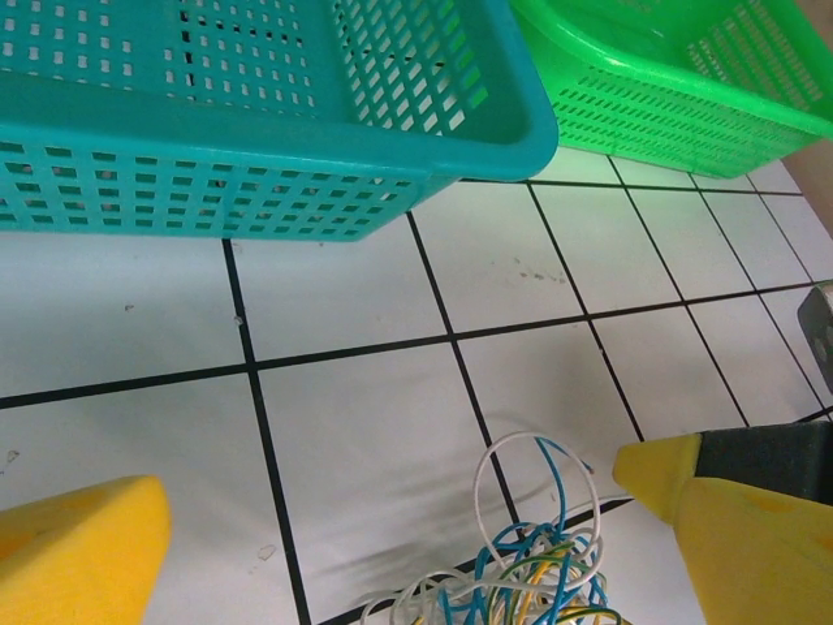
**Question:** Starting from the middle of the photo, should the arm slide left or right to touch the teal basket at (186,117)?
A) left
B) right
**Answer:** A) left

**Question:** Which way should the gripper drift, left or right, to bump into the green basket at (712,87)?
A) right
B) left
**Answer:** A) right

